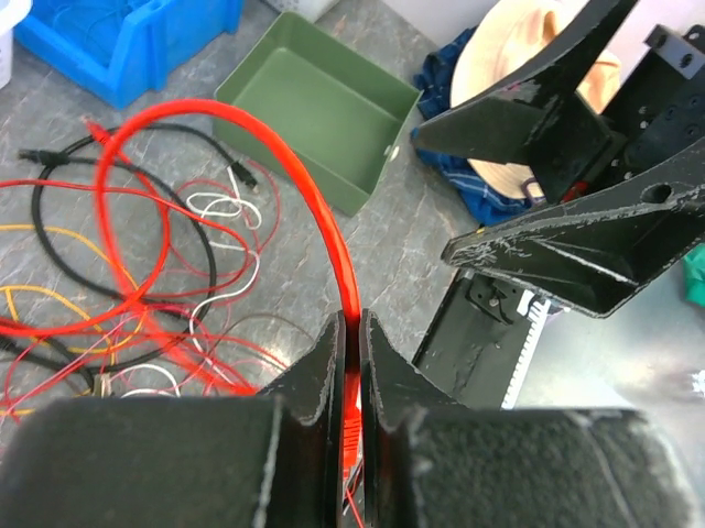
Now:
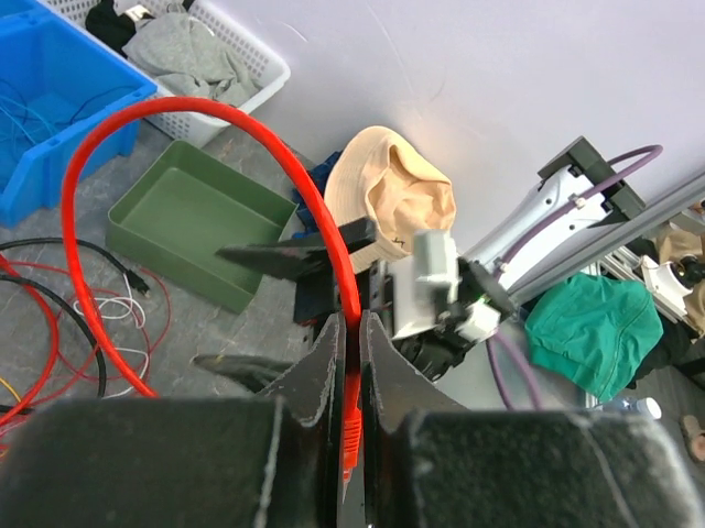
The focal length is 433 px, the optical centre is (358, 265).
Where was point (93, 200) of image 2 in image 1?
[199, 84]
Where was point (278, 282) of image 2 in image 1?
[394, 183]
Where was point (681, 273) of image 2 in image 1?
out of view
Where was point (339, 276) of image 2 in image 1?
moved
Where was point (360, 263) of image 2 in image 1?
[491, 166]
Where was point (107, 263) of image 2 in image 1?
[215, 153]
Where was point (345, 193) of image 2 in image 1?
[479, 78]
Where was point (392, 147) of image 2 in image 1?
[548, 16]
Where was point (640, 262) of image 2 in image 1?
out of view
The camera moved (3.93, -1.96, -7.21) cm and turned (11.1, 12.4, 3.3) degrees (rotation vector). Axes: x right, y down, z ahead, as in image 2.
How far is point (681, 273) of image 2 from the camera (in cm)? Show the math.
Same point in image 1: out of view, so can't triangulate
Depth by eye ≈ 128.7 cm
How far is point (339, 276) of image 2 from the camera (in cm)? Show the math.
Same point in image 1: it moved, so can't triangulate
Depth by eye ≈ 13.8 cm
